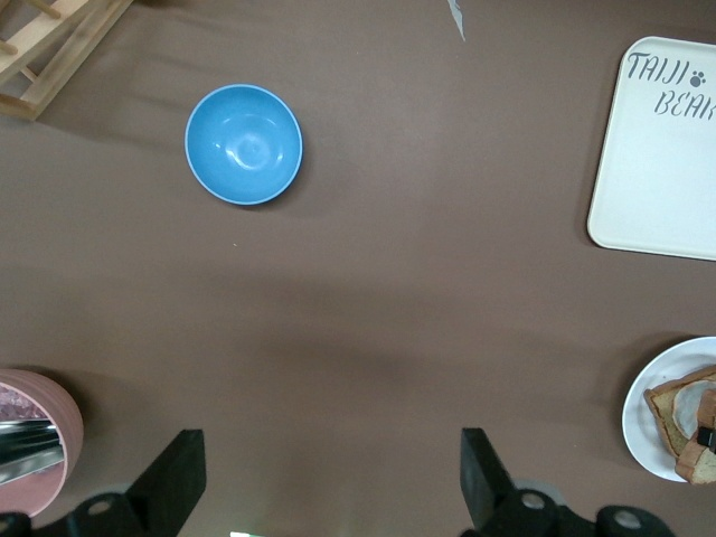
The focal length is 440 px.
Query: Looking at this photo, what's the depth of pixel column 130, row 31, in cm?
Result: ~51.8 cm
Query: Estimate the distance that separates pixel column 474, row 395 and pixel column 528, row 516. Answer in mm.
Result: ~548 mm
